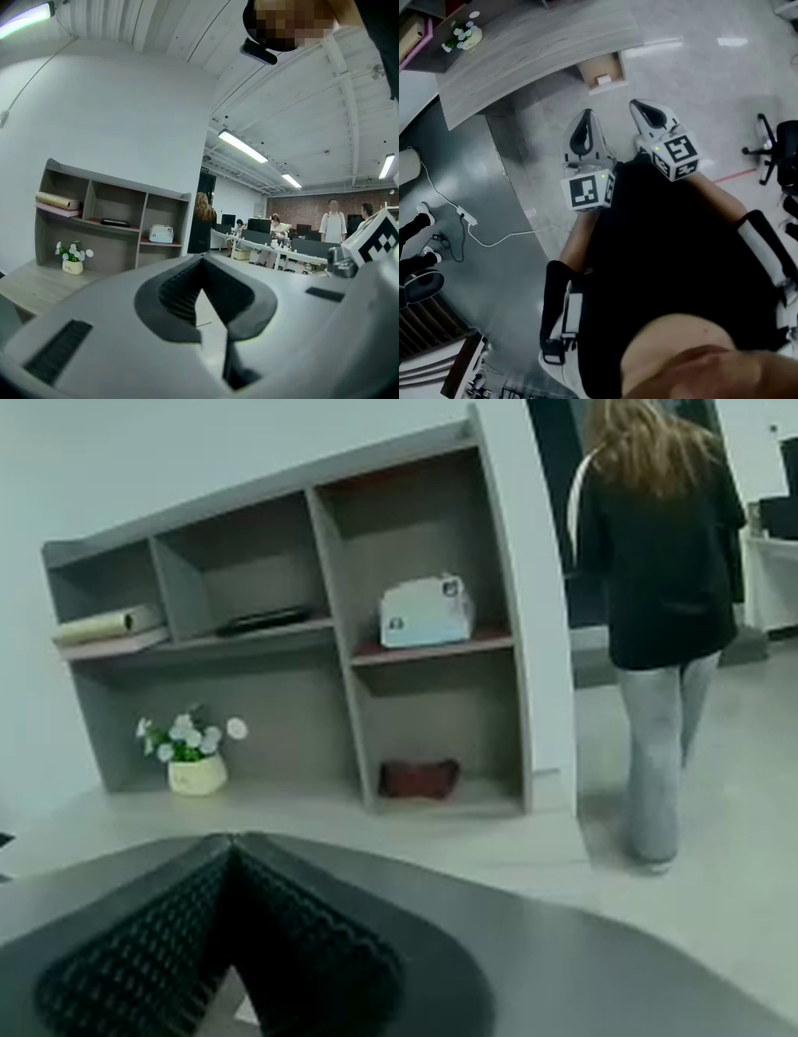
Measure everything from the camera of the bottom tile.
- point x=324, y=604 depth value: 75.6 cm.
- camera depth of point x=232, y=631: 67.2 cm.
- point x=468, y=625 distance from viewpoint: 64.8 cm.
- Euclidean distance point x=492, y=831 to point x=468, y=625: 29.7 cm.
